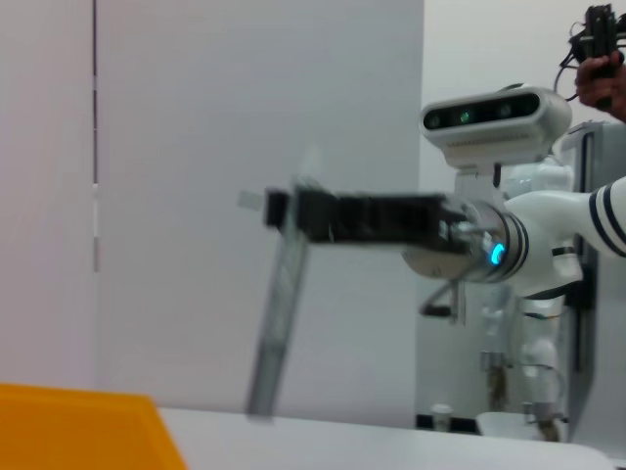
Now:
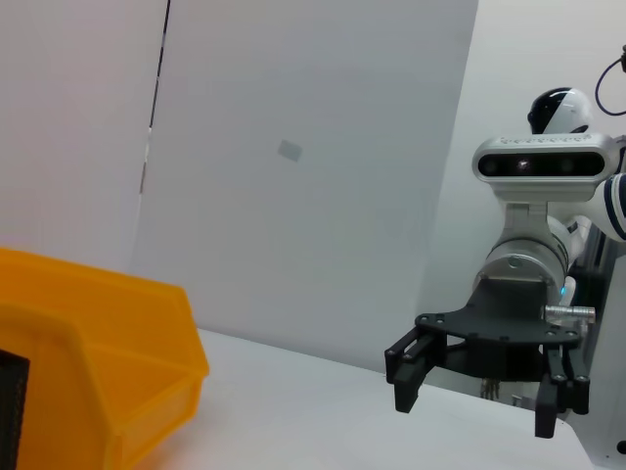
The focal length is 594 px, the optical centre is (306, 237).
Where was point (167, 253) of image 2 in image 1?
[135, 331]
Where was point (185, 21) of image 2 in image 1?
[117, 79]
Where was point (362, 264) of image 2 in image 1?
[348, 311]
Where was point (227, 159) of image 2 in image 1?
[185, 219]
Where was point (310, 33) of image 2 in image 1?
[253, 74]
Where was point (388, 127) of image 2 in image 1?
[352, 161]
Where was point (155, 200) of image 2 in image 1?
[112, 276]
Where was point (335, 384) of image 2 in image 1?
[340, 454]
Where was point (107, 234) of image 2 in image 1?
[63, 324]
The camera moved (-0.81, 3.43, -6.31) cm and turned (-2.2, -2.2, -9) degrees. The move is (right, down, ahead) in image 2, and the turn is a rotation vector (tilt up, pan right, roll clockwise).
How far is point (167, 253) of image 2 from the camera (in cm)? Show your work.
Same point in image 1: (135, 331)
Lens distortion: small
Corrected for the turn = (135, 331) rotated by (2.2, 2.2, 9) degrees = (149, 281)
Disparity in y = 281 - 253 = 28 px
Pixels from centre = 281 - 237 = 44 px
Depth = (focal length × move down - pixels from centre × move ahead) / disparity = (594 × 3.43 - 44 × (-6.31)) / 28 = (2037.42 - (-277.64)) / 28 = 2315.06 / 28 = 82.7 cm
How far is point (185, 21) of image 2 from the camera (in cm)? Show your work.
Same point in image 1: (117, 79)
Lens distortion: small
Corrected for the turn = (117, 79) rotated by (2.2, 2.2, 9) degrees = (168, 30)
Disparity in x = 168 - 185 = -17 px
Pixels from centre = 168 - 306 = -138 px
Depth = (focal length × move right - pixels from centre × move ahead) / disparity = (594 × (-0.81) - (-138) × (-6.31)) / (-17) = (-481.14 - 870.78) / (-17) = -1351.92 / (-17) = 79.5 cm
